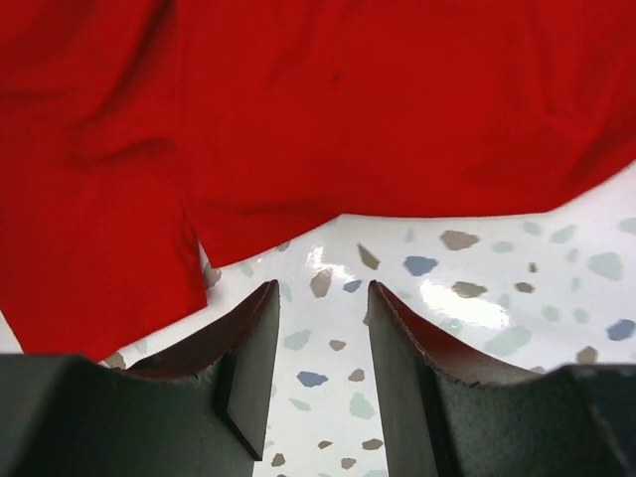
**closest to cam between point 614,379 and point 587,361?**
Should be point 614,379.

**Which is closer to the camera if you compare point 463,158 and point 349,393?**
Closer: point 463,158

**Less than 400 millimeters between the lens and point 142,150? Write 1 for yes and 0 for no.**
1

